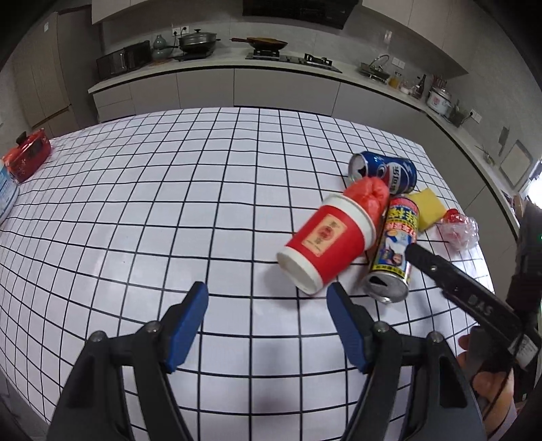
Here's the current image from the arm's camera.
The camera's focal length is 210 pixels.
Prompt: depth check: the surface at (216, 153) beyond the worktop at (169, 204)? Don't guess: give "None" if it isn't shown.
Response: yes

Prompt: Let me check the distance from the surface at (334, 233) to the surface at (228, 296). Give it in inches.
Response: 4.6

